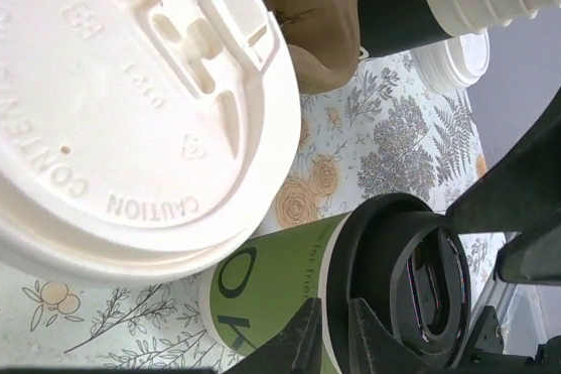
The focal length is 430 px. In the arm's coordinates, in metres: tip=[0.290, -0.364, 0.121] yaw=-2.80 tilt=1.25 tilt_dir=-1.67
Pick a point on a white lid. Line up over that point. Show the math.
White lid: pixel (451, 60)
Spot straight below the gripper: (164, 305)
Gap right in the picture ≈ 0.261 m
Gap up in the picture ≈ 0.248 m
Picture right, in the arm's axes = (cos(yaw), sin(yaw)) = (cos(-2.80), sin(-2.80)) = (-0.942, -0.335)
Picture up, in the arm's axes = (-sin(yaw), cos(yaw)) = (0.335, -0.942)
Move = gap right * picture right + gap up * picture up = 0.261 * (-0.942, -0.335) + 0.248 * (0.335, -0.942) = (-0.163, -0.321) m
Goal = tip + move = (0.290, -0.364) + (-0.163, -0.321) = (0.127, -0.685) m
Length of the move = sqrt((-0.163)^2 + (-0.321)^2) = 0.360 m
Lined up to begin with (within 0.02 m)? 0.360 >= 0.02, so no
